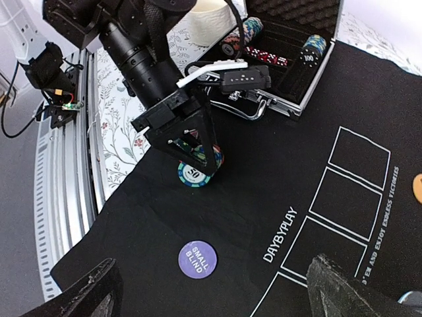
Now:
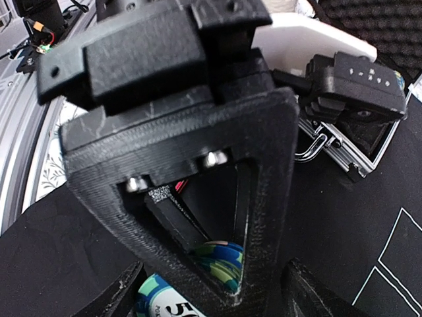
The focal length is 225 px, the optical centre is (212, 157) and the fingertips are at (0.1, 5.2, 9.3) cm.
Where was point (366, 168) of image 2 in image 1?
[297, 109]
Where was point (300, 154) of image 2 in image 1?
[253, 115]
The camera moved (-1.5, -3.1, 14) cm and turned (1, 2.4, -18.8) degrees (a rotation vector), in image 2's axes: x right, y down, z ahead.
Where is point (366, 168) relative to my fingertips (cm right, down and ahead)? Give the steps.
Same point in image 1: (297, 109)
Lens distortion: too large to triangulate
Depth by eye ≈ 17.0 cm
Right of the camera ≈ 14.0 cm
Down from the camera ≈ 1.0 cm
From the fingertips = (right, down, depth) - fingertips = (14.0, 1.0, 17.0) - (0.1, 5.2, 9.3) = (13.9, -4.2, 7.7) cm
Would closing now pinch that exact spot? no
